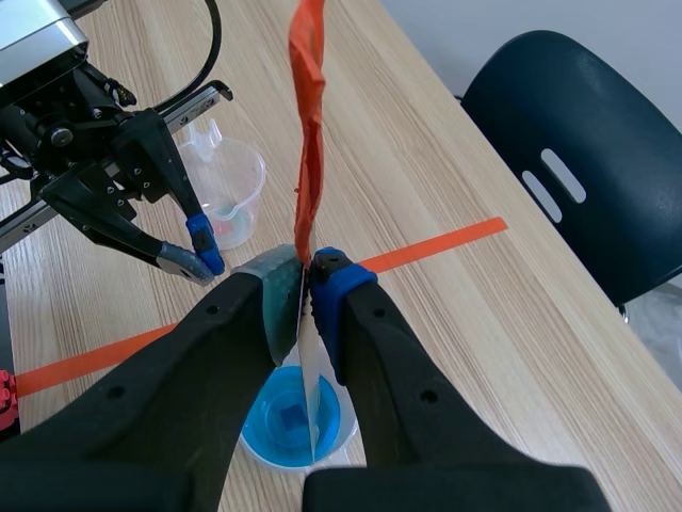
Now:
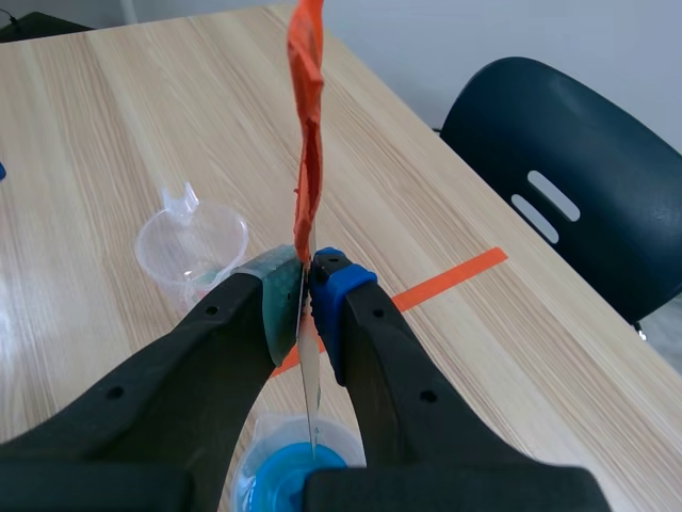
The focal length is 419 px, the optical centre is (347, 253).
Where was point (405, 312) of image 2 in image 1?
[403, 266]
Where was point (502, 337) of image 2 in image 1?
[491, 300]
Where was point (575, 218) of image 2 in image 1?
[581, 200]
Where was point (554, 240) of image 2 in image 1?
[557, 219]
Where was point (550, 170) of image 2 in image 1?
[563, 150]
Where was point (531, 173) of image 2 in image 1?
[544, 151]
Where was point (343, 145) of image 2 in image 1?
[364, 101]
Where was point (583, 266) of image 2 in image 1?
[581, 247]
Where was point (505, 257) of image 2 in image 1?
[505, 227]
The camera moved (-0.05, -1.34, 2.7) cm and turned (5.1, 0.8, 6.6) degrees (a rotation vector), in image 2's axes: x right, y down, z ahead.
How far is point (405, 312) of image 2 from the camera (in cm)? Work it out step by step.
Match in image 1: (403, 266)
Lens distortion: small
With the camera's turn undone = (403, 266) rotated by (-5.1, -0.8, -6.6) degrees = (401, 297)
Parallax in y = 297 − 312 = -15 px
Pixels from centre = 297 − 253 = 44 px
Depth = (focal length × move down − pixels from centre × move ahead) ÷ parallax = (419 × (-1.34) − 44 × 2.7) ÷ (-15) = (-561.46 − 118.8) ÷ (-15) = -680.26 ÷ (-15) = 45.4 cm
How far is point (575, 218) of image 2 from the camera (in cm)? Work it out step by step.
Match in image 1: (581, 200)
Lens distortion: small
With the camera's turn undone = (581, 200) rotated by (-5.1, -0.8, -6.6) degrees = (566, 212)
Parallax in x = 566 − 575 = -9 px, too small to triangulate
Estimated depth ≈ 64.1 cm
